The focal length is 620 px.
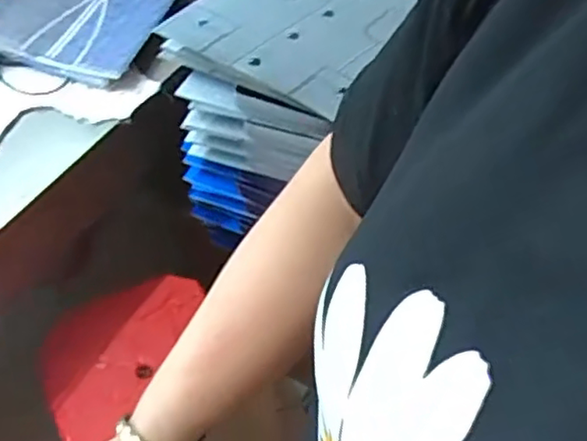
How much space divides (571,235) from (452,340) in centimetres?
4.5

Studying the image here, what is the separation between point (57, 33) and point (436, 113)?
784mm

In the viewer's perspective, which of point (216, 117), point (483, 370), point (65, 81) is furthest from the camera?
point (65, 81)

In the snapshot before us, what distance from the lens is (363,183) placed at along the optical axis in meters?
0.318

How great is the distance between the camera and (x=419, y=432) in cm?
19.2

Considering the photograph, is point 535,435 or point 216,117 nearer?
point 535,435

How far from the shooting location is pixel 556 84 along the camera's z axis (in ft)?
0.615

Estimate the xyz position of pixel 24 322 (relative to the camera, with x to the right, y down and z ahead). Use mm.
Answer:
(-387, 147, 859)

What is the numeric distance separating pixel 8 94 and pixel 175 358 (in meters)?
0.627

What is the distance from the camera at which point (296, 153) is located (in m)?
0.744

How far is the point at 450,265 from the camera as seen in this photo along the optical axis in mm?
199

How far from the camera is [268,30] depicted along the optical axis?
2.445 feet

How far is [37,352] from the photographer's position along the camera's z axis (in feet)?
2.849

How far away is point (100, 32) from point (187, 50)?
189 millimetres

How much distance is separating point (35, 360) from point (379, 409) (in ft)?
2.576

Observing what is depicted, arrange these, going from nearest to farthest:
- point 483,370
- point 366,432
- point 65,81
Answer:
point 483,370, point 366,432, point 65,81

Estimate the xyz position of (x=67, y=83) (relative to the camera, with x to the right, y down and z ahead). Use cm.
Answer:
(-30.3, -18.1, 83.3)

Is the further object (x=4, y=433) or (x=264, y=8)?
(x=4, y=433)

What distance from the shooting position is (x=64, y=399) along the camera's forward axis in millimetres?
849

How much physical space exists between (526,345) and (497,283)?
0.066 feet

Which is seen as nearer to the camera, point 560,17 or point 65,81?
point 560,17

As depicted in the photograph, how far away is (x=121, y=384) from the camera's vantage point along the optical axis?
869 mm

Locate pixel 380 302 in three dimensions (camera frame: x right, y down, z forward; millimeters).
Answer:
(29, 28, 214)
